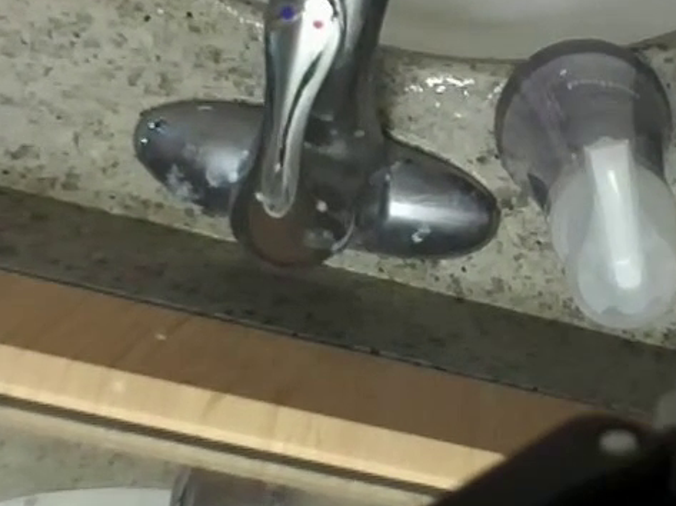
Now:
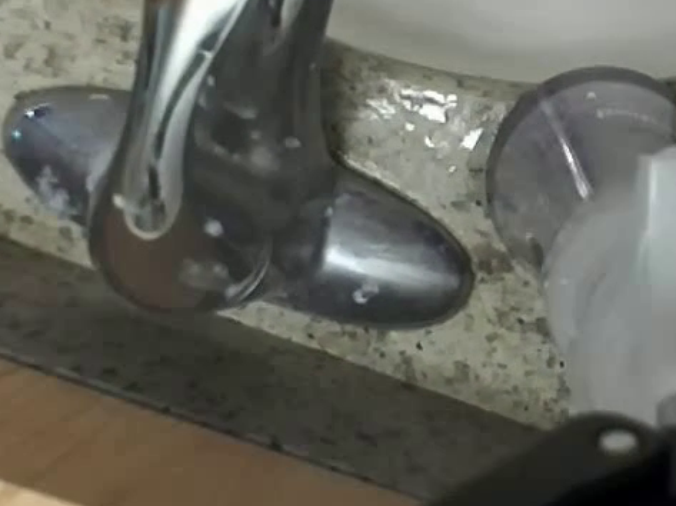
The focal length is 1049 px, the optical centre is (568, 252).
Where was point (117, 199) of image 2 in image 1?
[258, 195]
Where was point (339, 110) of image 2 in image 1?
[385, 98]
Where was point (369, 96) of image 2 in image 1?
[405, 85]
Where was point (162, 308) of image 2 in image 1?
[289, 264]
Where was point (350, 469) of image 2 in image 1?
[429, 362]
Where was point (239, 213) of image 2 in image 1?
[330, 190]
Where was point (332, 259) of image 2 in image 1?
[393, 212]
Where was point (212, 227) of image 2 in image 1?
[320, 206]
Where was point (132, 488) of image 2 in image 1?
[290, 387]
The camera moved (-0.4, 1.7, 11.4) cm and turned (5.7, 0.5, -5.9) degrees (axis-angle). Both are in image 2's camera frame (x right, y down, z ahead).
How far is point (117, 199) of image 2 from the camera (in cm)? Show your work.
Match in image 1: (258, 195)
Lens distortion: small
Without the rotation = (258, 195) rotated by (-5.7, -0.5, 5.9) degrees = (251, 267)
Parallax in x = 251 - 117 = 134 px
Pixels from centre = 251 - 568 = -317 px
Depth = (focal length · move right - pixels from centre · move ahead) / parallax = (1049 · (-0.4) - (-317) · 11.4) / 134 = (-419.6 - (-3613.8)) / 134 = 3194.2 / 134 = 23.8 cm
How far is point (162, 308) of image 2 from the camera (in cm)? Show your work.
Match in image 1: (289, 264)
Lens distortion: small
Without the rotation = (289, 264) rotated by (-5.7, -0.5, 5.9) degrees = (273, 339)
Parallax in x = 273 - 162 = 111 px
Pixels from centre = 273 - 568 = -295 px
Depth = (focal length · move right - pixels from centre · move ahead) / parallax = (1049 · (-0.4) - (-295) · 11.4) / 111 = (-419.6 - (-3363)) / 111 = 2943.4 / 111 = 26.5 cm
